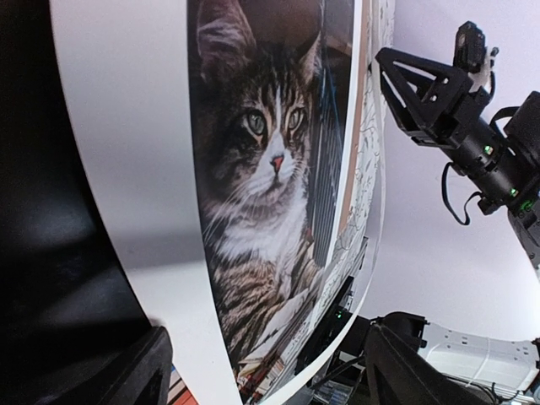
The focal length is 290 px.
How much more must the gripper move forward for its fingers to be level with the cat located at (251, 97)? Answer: Roughly 5.2 cm.
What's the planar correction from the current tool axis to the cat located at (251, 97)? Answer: Left by 0.7 cm and up by 7.6 cm.
